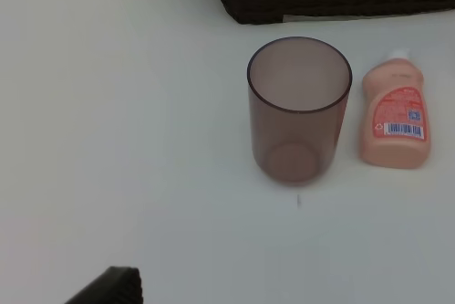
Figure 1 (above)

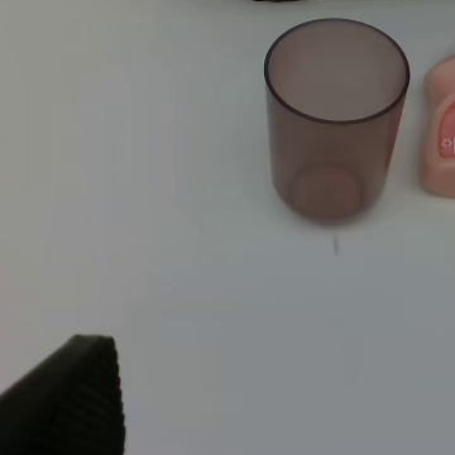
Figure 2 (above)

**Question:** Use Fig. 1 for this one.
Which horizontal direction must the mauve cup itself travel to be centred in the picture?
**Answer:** Left

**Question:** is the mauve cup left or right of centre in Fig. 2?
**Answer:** Right

